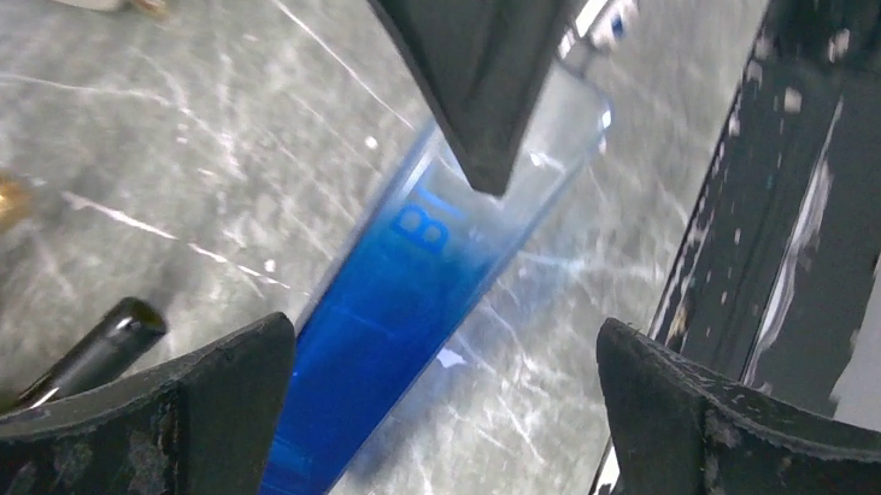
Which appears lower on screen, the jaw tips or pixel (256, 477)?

pixel (256, 477)

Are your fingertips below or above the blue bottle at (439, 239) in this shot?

below

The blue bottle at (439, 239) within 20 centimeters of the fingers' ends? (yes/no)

yes

